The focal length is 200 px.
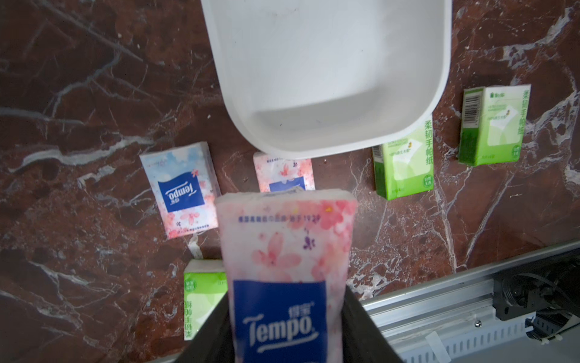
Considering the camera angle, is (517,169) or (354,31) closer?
(354,31)

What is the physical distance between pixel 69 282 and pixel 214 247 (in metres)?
0.15

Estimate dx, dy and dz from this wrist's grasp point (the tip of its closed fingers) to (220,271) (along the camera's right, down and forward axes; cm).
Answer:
(-6.8, 3.4, 10.7)

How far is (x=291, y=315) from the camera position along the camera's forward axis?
0.222ft

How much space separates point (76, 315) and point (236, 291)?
27.4 centimetres

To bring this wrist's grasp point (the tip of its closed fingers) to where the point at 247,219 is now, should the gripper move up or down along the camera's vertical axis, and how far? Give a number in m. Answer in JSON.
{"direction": "up", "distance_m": 0.039}

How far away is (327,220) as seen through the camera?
0.223 feet

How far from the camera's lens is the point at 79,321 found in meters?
0.22

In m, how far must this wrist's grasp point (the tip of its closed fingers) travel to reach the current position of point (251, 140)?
0.09

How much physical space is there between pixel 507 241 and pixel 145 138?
17.82 inches

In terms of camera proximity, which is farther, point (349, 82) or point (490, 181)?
point (490, 181)

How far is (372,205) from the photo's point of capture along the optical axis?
23.6cm

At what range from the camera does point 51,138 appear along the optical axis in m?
0.18

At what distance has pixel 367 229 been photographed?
24.2 cm

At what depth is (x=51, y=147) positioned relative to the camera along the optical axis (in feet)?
0.60

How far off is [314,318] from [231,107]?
0.12 metres

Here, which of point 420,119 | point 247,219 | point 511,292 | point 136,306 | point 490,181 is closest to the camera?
point 247,219

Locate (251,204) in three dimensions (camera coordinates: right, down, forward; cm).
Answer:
(-1.2, 0.7, 6.6)

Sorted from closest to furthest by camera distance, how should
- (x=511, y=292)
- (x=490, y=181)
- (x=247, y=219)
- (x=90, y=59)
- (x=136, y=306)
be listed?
(x=247, y=219)
(x=90, y=59)
(x=136, y=306)
(x=490, y=181)
(x=511, y=292)

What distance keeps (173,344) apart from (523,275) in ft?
1.49

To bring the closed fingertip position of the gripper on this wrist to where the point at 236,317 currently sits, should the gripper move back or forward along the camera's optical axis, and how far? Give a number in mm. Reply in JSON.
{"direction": "back", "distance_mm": 25}

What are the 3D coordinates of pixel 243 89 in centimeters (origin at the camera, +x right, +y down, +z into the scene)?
(-4.0, -7.6, 18.2)

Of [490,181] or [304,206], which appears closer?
[304,206]

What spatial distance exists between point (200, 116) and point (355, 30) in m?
0.17

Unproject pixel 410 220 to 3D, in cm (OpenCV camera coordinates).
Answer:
(14.9, 4.5, 24.7)

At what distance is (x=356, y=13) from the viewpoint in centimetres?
19.0

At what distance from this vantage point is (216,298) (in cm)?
20.1
